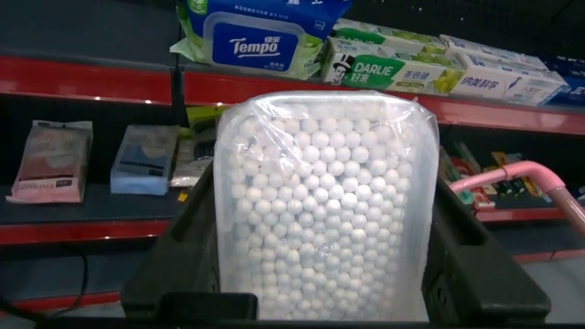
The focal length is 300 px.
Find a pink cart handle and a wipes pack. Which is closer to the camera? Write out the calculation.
Pink cart handle: at (525, 168), depth ≈ 52.5 cm
Wipes pack: at (260, 37), depth ≈ 34.5 cm
Depths: 34.5 < 52.5
Closer to the camera: wipes pack
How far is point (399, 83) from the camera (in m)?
0.452
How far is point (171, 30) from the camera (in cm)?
42.2
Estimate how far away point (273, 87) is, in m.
0.406
